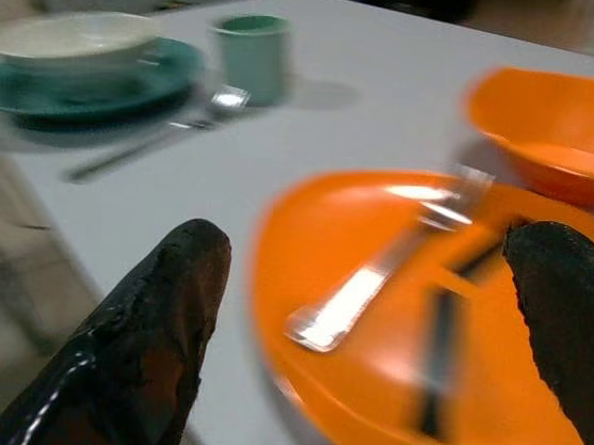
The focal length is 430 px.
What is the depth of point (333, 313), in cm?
24.0
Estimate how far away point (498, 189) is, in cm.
31.8
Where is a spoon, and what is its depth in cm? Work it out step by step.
Location: (228, 100)
Endpoints: (83, 182), (246, 91)
Span in pixels = √((246 − 83)² + (182 − 91)²) = 187 px
Actual span ≈ 18.8 cm
Distance = focal length × actual span ÷ span in pixels = 430 × 18.8 ÷ 187 = 43.2 cm
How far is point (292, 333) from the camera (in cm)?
22.7
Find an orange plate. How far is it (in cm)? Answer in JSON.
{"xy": [327, 237], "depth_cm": 28.5}
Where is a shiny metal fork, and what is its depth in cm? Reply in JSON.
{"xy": [318, 326], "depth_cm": 23.2}
